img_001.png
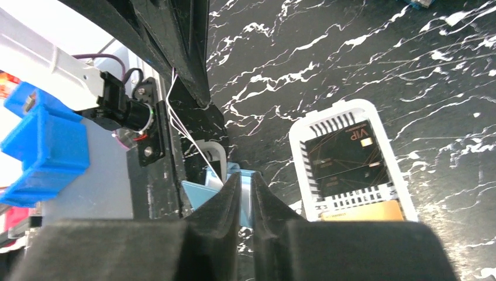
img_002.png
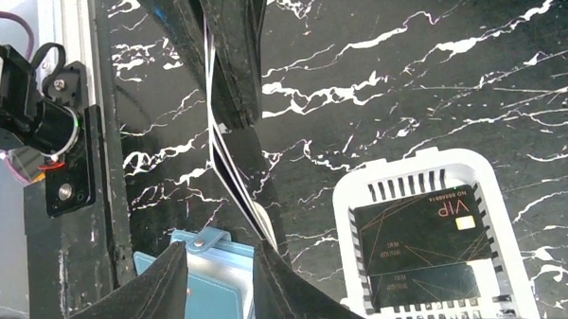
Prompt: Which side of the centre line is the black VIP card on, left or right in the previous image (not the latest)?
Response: right

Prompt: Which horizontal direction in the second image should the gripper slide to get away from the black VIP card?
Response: left

